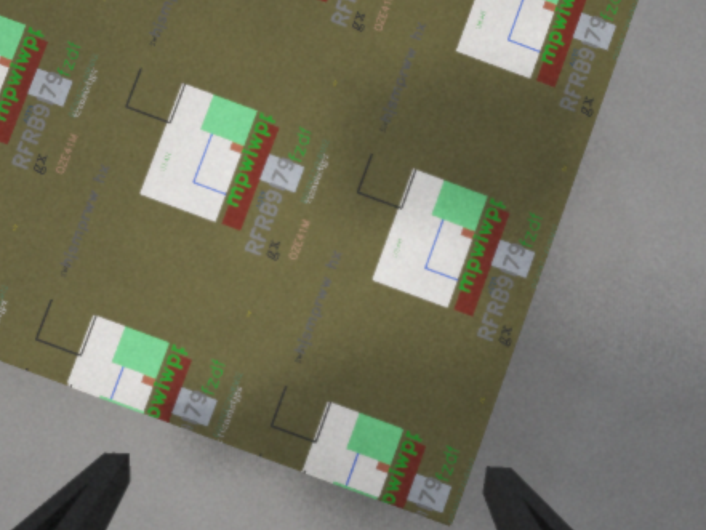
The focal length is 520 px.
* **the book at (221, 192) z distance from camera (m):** 0.123
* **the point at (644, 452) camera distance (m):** 0.152
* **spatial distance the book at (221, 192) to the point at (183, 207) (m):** 0.010
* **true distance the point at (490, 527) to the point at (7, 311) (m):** 0.140
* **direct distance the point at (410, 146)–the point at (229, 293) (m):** 0.056
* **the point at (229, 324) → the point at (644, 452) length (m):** 0.123
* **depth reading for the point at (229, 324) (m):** 0.123
